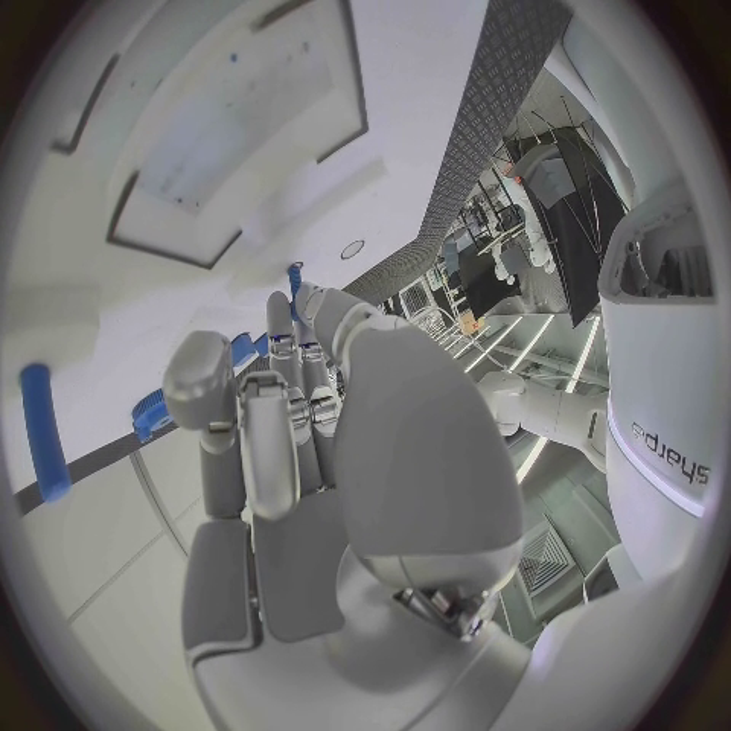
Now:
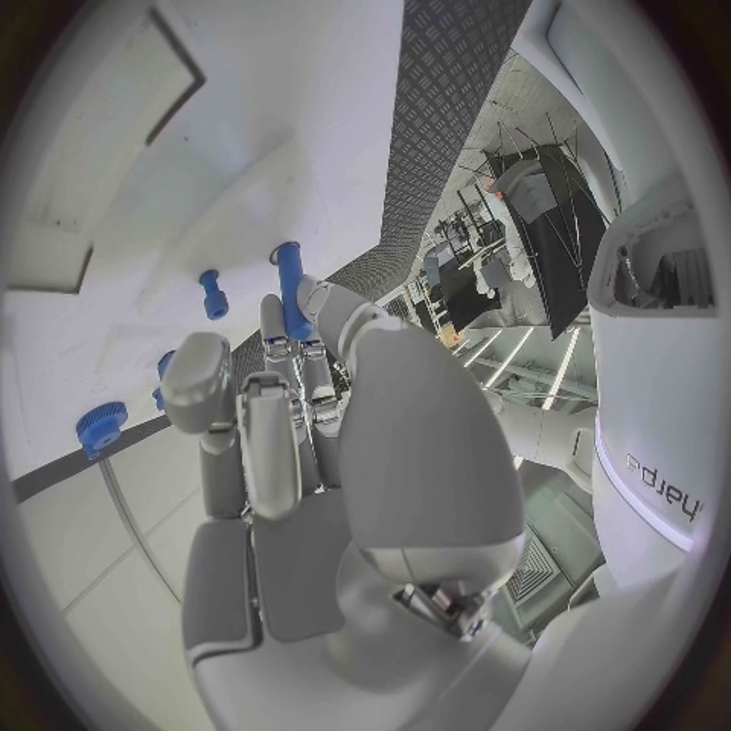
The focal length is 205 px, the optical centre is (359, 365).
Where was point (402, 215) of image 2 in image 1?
[436, 207]
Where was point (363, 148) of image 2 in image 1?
[416, 159]
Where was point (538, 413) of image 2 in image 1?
[556, 394]
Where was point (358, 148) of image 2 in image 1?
[413, 159]
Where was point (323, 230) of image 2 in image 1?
[375, 224]
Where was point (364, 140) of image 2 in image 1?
[418, 154]
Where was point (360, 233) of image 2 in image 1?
[401, 226]
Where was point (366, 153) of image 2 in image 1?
[418, 162]
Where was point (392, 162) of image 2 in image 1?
[434, 168]
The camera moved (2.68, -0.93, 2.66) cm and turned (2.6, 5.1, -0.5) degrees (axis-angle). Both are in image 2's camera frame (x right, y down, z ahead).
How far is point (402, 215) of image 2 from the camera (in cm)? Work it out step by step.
Same point in image 1: (436, 207)
Lens distortion: too large to triangulate
Estimated depth ≈ 19.2 cm
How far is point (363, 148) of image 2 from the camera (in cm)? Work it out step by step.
Same point in image 1: (416, 159)
Lens distortion: too large to triangulate
Estimated depth ≈ 8.7 cm
